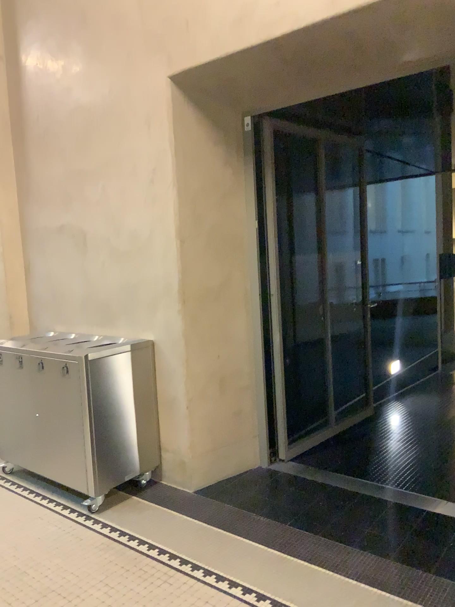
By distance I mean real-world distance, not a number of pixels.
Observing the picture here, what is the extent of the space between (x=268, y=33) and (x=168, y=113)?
31.8 inches

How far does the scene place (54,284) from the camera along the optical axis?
416cm

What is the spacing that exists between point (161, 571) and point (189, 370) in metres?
1.22

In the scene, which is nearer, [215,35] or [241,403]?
[215,35]

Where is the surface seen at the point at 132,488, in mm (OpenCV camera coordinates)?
(-631, 1288, 3395)

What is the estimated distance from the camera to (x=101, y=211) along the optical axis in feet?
12.1

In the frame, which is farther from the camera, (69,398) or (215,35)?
(69,398)

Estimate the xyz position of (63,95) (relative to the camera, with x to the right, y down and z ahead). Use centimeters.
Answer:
(-123, -153, 383)

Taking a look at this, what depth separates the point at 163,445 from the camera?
3.53 metres

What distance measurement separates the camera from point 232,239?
11.6ft

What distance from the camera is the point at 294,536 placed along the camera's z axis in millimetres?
2744

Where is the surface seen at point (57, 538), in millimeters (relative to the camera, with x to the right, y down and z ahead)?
(-953, 1356, 2836)

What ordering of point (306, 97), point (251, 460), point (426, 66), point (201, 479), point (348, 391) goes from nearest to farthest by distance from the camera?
point (426, 66) → point (306, 97) → point (201, 479) → point (251, 460) → point (348, 391)

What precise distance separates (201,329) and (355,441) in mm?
1756

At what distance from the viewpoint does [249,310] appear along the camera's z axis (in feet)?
12.0

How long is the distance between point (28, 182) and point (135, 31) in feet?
5.36

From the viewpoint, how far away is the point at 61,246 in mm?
4043

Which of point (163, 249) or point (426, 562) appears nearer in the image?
point (426, 562)

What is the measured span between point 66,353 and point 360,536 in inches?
79.3

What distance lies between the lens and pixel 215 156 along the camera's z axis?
3.41 metres

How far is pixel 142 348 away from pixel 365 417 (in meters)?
2.35

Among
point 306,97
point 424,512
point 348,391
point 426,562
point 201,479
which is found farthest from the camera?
point 348,391

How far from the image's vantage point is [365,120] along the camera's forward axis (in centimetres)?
440
